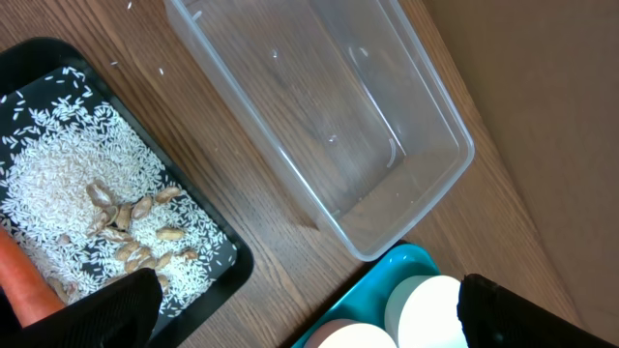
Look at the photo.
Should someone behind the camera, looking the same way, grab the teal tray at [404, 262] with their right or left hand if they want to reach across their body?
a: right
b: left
b: left
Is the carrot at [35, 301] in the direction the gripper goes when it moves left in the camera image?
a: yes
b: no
a: yes
